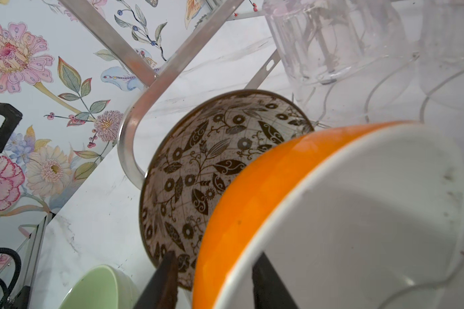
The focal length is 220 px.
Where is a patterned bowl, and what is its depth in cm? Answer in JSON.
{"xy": [244, 121], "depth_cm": 15.8}
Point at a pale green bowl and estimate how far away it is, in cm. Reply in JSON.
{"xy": [99, 302], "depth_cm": 24.0}
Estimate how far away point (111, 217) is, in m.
0.408
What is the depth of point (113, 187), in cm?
46.9
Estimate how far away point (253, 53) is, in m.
0.430
